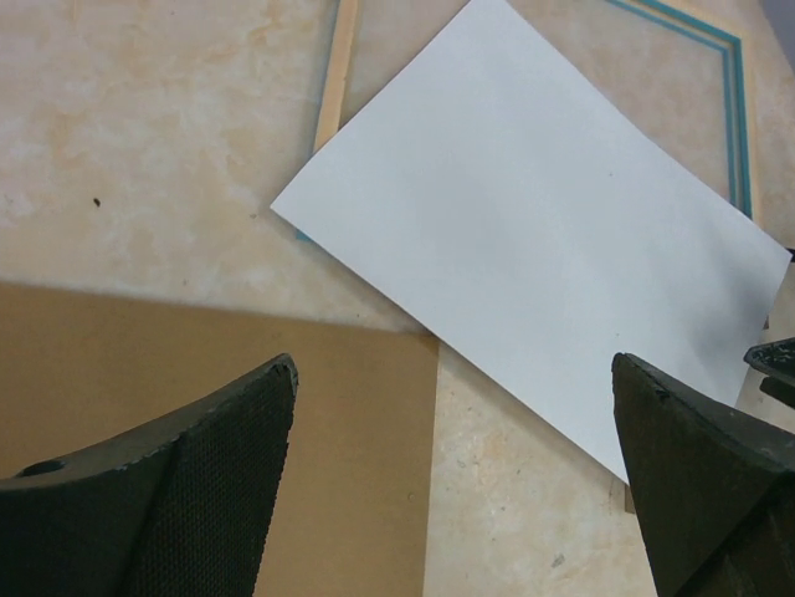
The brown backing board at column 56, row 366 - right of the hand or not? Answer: No.
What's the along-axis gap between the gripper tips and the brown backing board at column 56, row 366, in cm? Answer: Still 8.7 centimetres.
